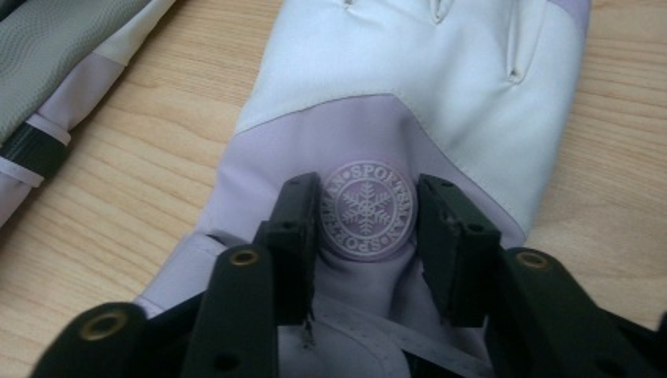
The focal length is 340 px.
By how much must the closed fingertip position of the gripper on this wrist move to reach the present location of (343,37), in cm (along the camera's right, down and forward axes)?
(-0.5, -5.7, 0.2)

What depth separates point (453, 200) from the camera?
0.272 feet

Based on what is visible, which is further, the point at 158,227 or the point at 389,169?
the point at 158,227

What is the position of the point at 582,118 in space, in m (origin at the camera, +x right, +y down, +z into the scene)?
(0.095, -0.027, 0.129)

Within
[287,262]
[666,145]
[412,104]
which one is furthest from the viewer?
[666,145]

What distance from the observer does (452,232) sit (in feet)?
0.24

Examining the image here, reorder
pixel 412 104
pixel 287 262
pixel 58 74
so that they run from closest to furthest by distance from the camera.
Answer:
pixel 287 262, pixel 412 104, pixel 58 74

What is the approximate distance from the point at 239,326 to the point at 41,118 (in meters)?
0.14

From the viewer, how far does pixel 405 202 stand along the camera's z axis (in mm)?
93

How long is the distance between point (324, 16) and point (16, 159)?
130 mm

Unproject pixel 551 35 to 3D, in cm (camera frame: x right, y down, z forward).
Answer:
(8.1, -5.7, 12.7)

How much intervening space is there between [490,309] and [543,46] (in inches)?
4.14

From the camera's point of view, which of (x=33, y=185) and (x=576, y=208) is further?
(x=33, y=185)

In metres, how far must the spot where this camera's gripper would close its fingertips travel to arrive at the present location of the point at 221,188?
0.05

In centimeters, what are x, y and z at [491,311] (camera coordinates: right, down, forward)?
(3.3, 2.6, 7.1)

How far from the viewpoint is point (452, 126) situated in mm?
105

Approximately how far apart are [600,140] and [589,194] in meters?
0.02

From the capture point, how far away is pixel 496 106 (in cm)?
10.6

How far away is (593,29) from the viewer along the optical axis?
14.6 centimetres

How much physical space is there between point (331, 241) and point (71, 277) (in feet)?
0.36

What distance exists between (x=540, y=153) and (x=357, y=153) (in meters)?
0.07

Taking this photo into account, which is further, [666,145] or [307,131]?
[666,145]

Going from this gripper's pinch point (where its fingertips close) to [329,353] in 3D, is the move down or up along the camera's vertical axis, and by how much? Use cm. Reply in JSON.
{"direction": "down", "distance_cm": 3.1}

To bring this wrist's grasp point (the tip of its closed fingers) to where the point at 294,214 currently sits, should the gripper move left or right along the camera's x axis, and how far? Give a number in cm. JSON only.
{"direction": "left", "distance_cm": 1.7}

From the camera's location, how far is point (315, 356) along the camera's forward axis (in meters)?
0.08

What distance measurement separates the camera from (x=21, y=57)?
0.475ft

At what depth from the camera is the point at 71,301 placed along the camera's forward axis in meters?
0.13
